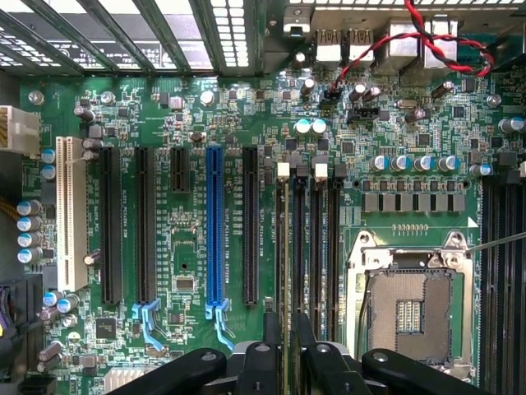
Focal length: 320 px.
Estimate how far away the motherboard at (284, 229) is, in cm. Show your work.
Physical size ~ 27.0 cm
Edge pixels: (21, 237), (481, 224)
Size in the image = sqrt((481 - 21)**2 + (237 - 224)**2) = 460 px
Distance from the camera = focal length * physical size / size in the image = 320 * 27.0 / 460 = 18.8 cm
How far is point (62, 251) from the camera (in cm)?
17.7
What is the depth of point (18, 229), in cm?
19.0
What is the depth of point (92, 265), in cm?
18.9
